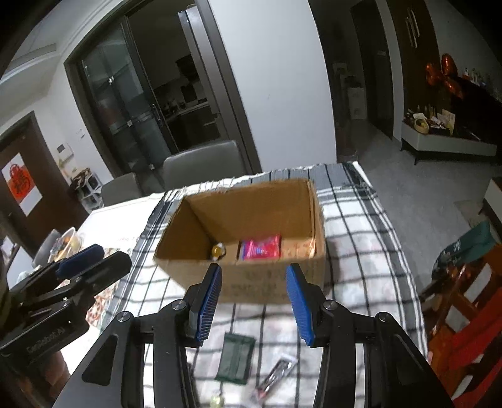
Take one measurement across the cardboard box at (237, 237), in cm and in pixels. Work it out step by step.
Physical size ~ 19.2 cm
Endpoints: (232, 188), (245, 302)
Size in pixels = sqrt((245 - 232)**2 + (302 - 188)**2) = 115 px
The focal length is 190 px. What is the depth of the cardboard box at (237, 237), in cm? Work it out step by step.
Distance from the camera = focal length * physical size / size in pixels = 190 * 19.2 / 115 = 31.7 cm
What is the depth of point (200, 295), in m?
0.084
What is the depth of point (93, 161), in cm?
152.7
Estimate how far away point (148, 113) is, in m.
1.304
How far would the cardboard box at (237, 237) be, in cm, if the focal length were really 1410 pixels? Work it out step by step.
Distance from the camera = focal length * physical size / size in pixels = 1410 * 19.2 / 115 = 235.4 cm
